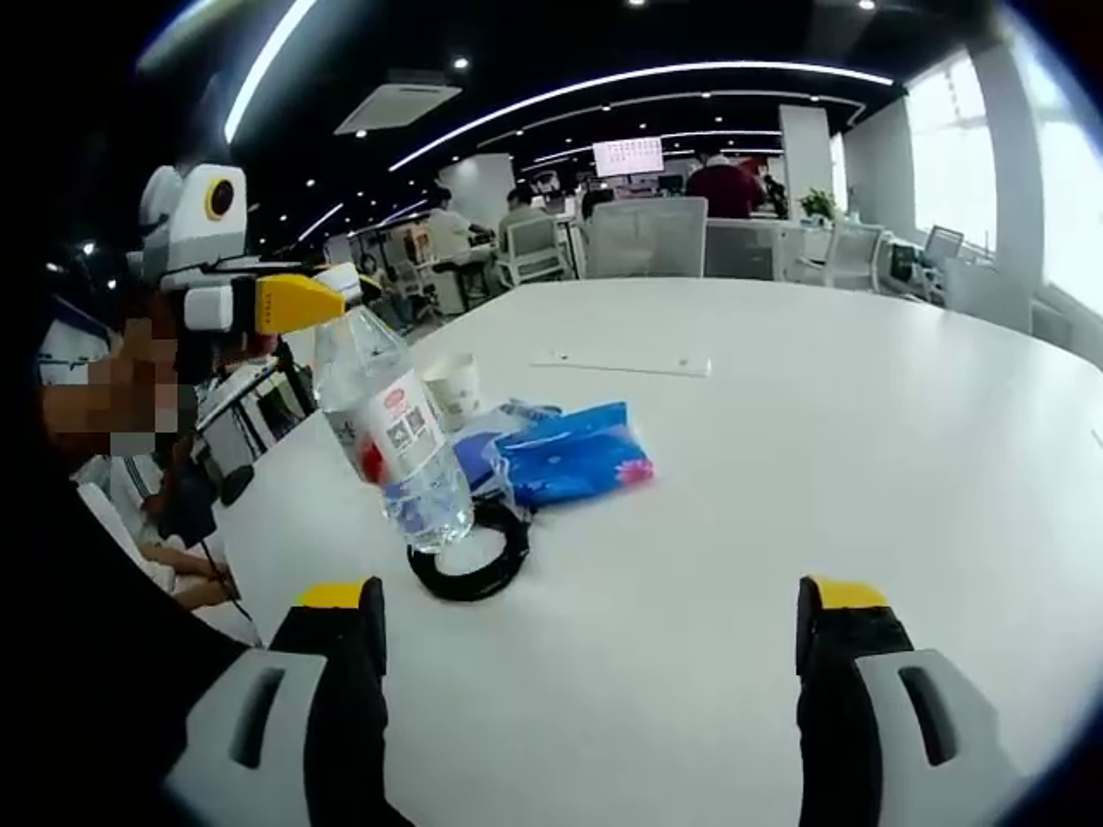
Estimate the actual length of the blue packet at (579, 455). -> 130 millimetres.
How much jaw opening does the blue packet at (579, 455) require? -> 81 millimetres.
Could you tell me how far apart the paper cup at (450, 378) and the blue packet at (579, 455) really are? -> 206 millimetres.
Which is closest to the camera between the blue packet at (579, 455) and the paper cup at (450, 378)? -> The blue packet.
